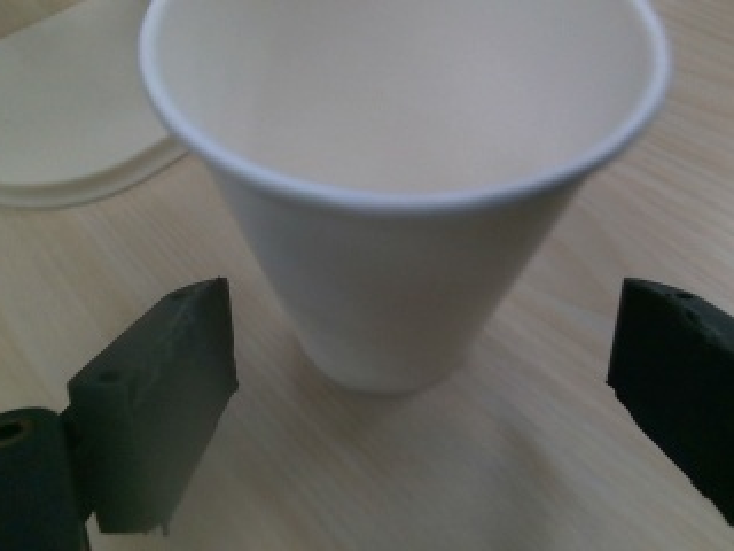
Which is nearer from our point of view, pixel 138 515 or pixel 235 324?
pixel 138 515

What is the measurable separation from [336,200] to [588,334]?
116 mm

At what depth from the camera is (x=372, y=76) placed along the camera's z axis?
4.44 inches

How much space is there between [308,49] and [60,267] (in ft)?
0.374

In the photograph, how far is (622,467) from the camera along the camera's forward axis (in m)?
0.128

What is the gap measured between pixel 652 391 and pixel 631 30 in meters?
0.062

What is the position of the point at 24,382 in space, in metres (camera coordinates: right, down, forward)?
(-0.097, 0.030, 0.143)

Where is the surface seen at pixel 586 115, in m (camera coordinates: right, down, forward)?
(0.041, -0.030, 0.091)

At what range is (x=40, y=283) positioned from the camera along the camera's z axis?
0.161 meters

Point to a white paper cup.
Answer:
(397, 182)

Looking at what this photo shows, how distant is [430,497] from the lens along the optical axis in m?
0.125

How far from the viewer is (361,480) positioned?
0.417 ft

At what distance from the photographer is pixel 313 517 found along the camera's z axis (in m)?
0.123

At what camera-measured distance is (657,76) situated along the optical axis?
0.243 feet

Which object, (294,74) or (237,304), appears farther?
(237,304)

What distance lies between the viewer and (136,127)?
7.27 inches

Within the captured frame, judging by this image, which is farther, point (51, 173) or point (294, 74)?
point (51, 173)

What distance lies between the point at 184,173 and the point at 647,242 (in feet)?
0.543
